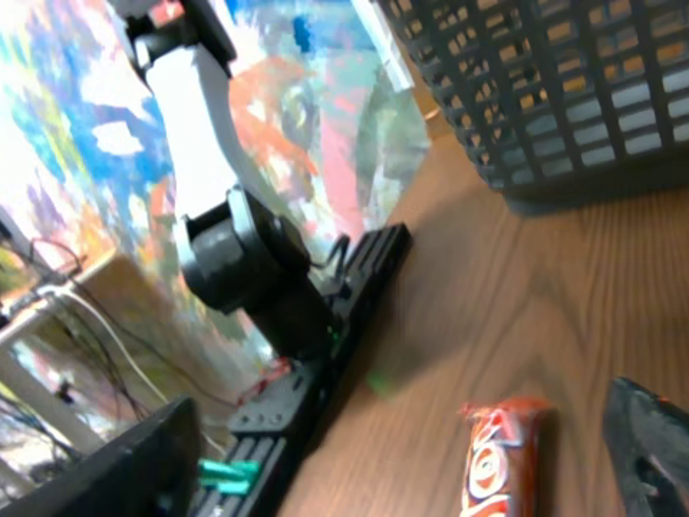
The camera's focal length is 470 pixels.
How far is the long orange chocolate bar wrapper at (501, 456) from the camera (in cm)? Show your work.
Physical size ~ 3.9 cm
Edge pixels: (467, 456), (538, 457)
Size in the image = sqrt((538 - 467)**2 + (457 - 456)**2) = 71 px
Depth = focal length * physical size / size in the image = 470 * 3.9 / 71 = 25.8 cm
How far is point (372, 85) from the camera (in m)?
0.885
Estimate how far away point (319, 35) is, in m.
0.859
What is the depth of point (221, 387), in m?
1.743
